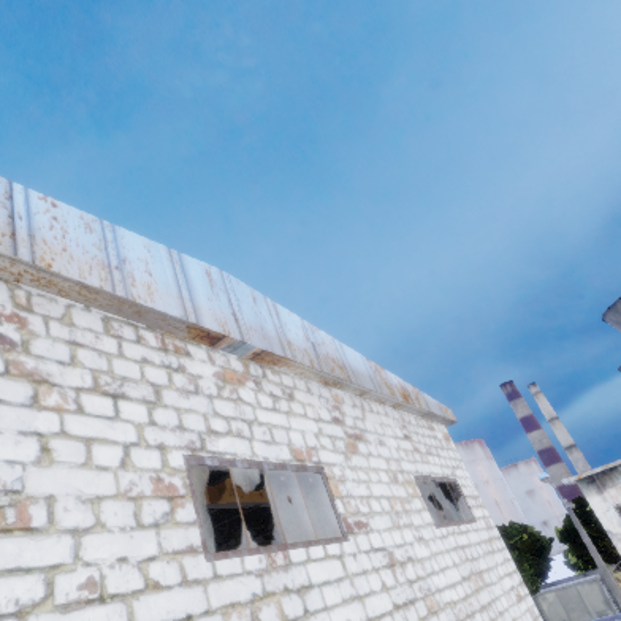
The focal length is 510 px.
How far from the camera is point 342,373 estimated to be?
918cm

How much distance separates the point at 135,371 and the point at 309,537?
11.4 m

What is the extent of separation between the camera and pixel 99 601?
341 cm

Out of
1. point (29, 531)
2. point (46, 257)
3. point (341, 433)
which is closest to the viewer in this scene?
point (29, 531)

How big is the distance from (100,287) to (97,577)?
264cm

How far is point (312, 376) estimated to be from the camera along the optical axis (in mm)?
8485

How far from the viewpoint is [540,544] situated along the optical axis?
171 ft

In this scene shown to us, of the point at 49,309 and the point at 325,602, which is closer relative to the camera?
the point at 49,309

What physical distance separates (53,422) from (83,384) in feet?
1.78

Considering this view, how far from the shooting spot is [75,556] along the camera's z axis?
135 inches

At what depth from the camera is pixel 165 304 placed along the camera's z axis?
222 inches

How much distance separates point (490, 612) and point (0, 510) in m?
9.44

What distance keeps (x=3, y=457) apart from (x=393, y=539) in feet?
20.6

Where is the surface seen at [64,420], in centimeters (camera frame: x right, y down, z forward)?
(-207, 93, 399)

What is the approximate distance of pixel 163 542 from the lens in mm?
4185

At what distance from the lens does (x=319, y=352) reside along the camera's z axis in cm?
878

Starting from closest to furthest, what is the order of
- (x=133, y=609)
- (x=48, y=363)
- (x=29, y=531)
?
(x=29, y=531)
(x=133, y=609)
(x=48, y=363)

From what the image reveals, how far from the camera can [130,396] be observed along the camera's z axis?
4801 mm

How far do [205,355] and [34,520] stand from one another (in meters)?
3.19

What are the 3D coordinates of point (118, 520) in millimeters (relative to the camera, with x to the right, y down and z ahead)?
(-1582, 1728, 3912)

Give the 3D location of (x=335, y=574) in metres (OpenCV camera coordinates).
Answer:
(0.27, 3.22, 6.10)

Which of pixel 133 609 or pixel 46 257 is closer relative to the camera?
pixel 133 609

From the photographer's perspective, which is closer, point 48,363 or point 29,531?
point 29,531
